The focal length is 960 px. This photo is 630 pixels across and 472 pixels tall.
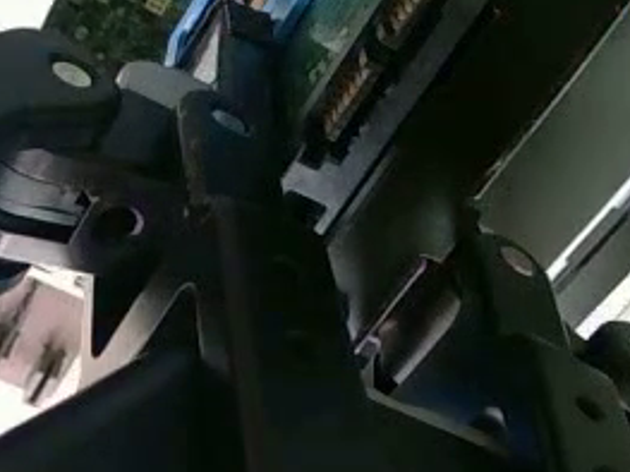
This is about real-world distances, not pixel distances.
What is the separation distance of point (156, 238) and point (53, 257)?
12 millimetres

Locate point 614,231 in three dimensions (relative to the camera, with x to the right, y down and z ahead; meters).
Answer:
(0.122, -0.003, 0.397)

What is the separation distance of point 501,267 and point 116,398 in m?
0.063

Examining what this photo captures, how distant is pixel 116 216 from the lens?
11.1cm

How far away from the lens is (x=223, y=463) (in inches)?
2.88

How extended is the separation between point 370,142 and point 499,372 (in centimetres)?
3.8

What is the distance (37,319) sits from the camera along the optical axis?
2.087ft

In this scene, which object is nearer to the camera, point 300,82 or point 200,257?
point 200,257

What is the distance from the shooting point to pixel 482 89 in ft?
0.408

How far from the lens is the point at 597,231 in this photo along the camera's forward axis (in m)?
0.399

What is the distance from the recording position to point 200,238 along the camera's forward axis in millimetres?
95

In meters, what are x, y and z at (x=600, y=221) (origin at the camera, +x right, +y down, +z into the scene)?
(0.116, -0.007, 0.397)

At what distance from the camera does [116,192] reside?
10.9cm

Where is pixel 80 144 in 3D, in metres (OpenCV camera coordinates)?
(-0.027, -0.010, 0.107)

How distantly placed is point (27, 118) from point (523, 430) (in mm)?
59

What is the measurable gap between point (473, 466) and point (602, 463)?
12 millimetres

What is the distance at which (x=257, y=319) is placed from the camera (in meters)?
0.084

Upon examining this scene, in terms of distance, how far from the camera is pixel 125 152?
0.114m

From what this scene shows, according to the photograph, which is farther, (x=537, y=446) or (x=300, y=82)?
(x=300, y=82)
